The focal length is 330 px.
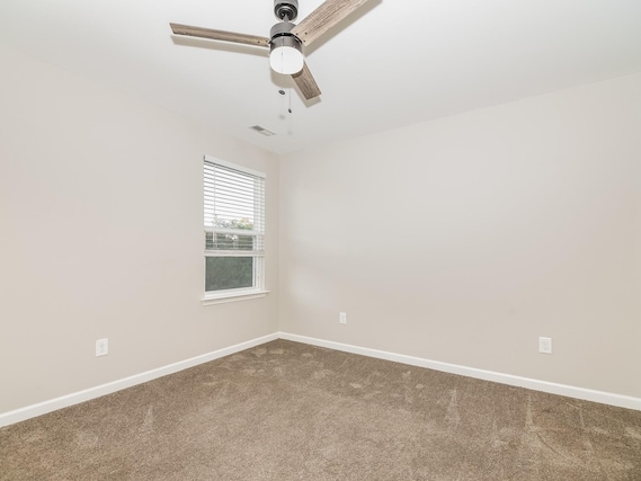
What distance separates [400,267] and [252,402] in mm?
1868

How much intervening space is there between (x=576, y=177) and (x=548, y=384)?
165cm

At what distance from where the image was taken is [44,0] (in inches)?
69.1

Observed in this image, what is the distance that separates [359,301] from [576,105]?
8.38 ft

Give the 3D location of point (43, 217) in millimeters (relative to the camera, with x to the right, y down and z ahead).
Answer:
(-1934, -158, 2277)

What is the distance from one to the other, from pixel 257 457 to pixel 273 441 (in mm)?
171

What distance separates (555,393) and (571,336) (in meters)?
0.47

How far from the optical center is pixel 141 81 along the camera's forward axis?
255 centimetres

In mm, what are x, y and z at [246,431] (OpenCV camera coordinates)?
(-467, 1201, 2054)

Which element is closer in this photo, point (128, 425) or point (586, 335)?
point (128, 425)

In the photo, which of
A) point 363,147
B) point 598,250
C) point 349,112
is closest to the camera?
point 598,250

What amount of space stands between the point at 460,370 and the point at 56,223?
3490 mm

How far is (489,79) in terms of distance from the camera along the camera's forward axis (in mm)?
2476

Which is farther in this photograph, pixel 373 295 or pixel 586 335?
pixel 373 295

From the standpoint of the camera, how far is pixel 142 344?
2.83 m

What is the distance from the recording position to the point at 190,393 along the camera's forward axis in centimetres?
259

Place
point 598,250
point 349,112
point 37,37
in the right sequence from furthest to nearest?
point 349,112, point 598,250, point 37,37

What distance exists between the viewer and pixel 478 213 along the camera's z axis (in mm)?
2963

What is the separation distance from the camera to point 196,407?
2364mm

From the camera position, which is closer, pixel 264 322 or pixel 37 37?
pixel 37 37

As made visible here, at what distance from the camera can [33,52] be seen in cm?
219

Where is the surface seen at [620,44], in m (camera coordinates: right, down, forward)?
(1.88, -1.23, 2.06)

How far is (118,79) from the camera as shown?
251 centimetres
